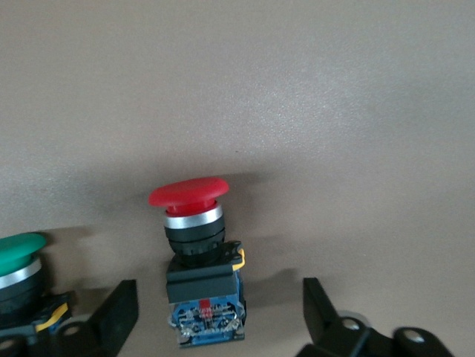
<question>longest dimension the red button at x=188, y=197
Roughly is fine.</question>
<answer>Approx. 4 cm.</answer>
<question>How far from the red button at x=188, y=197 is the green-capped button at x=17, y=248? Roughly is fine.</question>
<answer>Approx. 9 cm.</answer>
